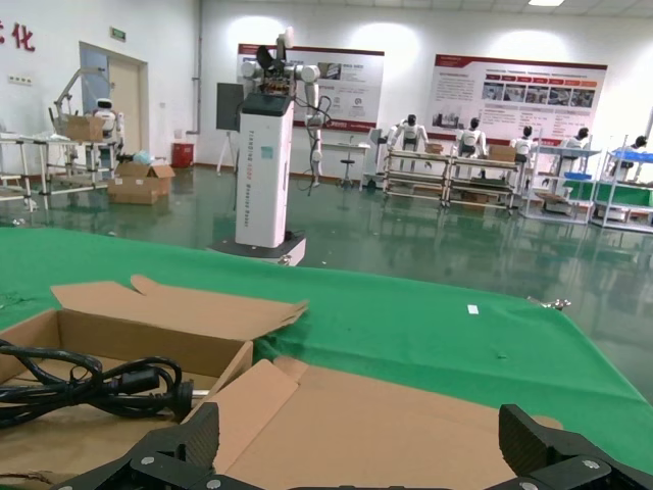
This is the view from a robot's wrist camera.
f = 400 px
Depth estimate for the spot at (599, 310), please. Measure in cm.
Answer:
281.4
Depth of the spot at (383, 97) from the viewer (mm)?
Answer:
6430
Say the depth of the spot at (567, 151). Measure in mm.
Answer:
5709
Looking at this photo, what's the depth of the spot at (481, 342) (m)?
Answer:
0.590
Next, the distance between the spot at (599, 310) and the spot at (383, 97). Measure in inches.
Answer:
186.3
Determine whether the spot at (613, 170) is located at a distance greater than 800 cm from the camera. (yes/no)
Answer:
no
